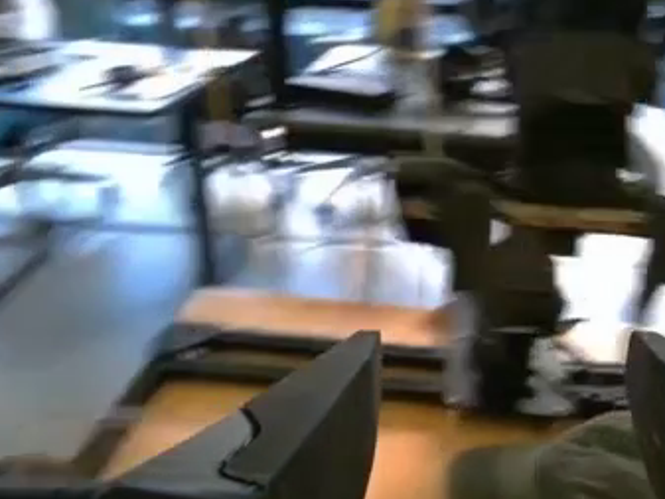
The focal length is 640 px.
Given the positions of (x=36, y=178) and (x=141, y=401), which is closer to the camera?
(x=141, y=401)

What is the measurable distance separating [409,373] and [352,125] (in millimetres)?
471

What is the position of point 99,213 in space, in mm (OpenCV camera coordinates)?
(-1045, -163, 3116)

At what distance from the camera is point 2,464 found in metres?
0.571

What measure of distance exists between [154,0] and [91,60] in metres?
1.235

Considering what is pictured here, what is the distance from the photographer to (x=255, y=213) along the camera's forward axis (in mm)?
3067

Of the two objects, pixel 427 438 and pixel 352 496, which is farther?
pixel 427 438

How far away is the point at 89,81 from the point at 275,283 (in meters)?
0.965

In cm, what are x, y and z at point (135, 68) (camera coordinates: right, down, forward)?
(-61.1, -57.5, 213.2)

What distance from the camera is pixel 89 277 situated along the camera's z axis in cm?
262.2

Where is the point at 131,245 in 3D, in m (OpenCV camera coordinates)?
(-0.831, -0.017, 2.854)

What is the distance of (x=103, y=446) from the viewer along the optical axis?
61.0cm

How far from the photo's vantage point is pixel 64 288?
8.368 feet

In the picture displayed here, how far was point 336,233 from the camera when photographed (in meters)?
2.907

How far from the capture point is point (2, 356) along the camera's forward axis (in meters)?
2.193

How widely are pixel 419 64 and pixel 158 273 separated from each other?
1726 mm

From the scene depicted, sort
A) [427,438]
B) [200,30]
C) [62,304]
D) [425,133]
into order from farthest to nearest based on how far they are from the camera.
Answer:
[200,30], [62,304], [425,133], [427,438]

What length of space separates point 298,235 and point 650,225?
261.0cm

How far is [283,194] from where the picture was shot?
3.254 m

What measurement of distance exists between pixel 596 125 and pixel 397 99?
80.9cm

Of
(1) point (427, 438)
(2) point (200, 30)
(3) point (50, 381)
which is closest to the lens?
(1) point (427, 438)

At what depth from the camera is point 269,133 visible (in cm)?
108.0

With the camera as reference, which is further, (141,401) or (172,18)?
(172,18)
